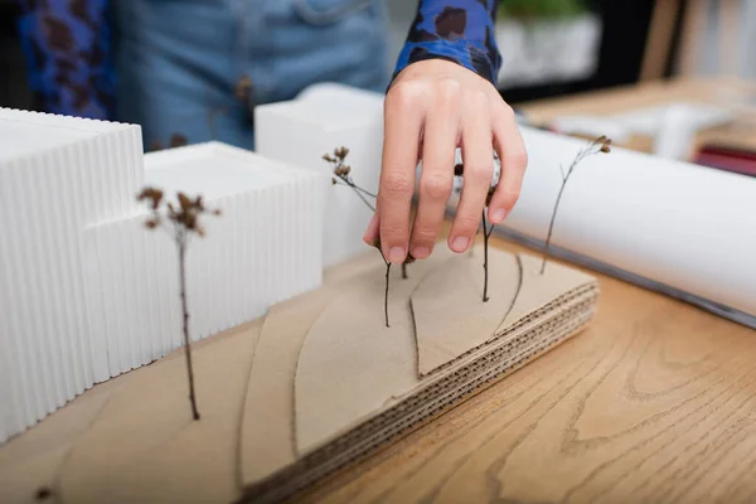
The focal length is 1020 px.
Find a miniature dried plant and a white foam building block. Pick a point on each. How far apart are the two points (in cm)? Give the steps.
Miniature dried plant: pixel (179, 233), depth ≈ 59.4 cm
White foam building block: pixel (217, 261), depth ≈ 71.4 cm
Difference across the image ≈ 1.8 cm
Depth difference = 71.4 − 59.4 = 12.0 cm
Total distance = √(difference across the image² + depth difference²) = √(1.8² + 12.0²) = 12.1 cm
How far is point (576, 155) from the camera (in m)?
0.864
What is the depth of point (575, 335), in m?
0.790
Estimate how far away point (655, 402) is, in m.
0.703
